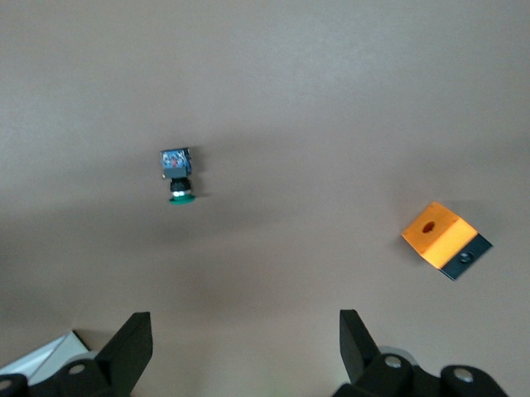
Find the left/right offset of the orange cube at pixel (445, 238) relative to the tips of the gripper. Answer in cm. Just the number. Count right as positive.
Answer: 24.9
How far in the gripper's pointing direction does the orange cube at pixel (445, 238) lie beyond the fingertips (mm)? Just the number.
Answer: 255
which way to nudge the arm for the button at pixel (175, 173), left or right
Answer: left
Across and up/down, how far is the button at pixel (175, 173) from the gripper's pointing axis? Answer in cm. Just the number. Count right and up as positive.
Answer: [-11.3, 6.3]
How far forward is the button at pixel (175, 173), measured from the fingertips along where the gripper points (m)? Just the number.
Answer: 0.294
